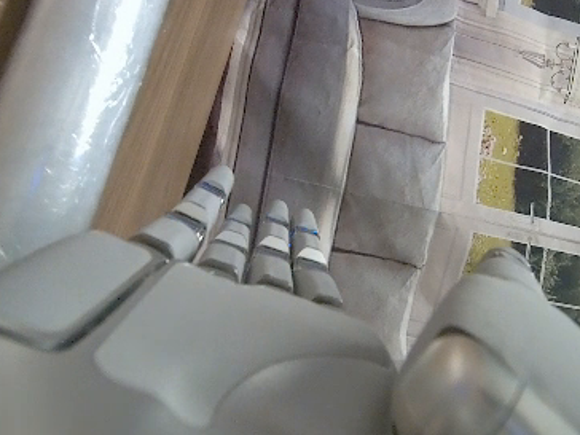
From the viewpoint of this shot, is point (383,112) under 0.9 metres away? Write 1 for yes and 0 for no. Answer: 1
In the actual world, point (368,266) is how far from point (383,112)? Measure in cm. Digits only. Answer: 22.4
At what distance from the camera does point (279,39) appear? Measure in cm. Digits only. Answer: 53.2
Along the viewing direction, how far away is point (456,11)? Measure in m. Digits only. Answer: 0.547
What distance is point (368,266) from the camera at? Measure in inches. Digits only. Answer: 21.7
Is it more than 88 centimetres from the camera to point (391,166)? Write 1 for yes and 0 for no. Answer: 0
